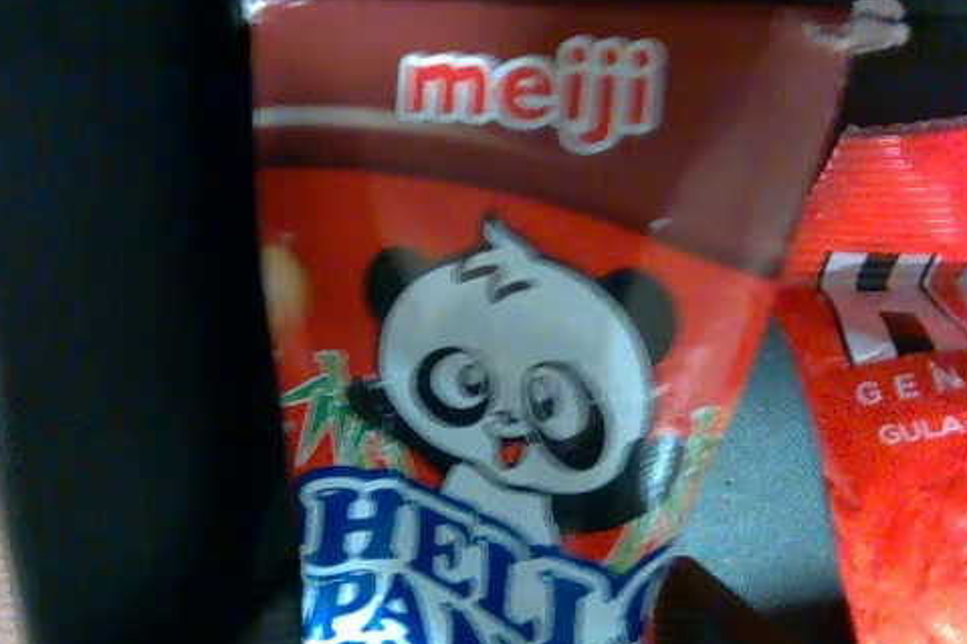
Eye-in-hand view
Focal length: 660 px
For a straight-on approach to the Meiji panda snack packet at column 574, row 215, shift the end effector 1cm to the right and 6cm up.
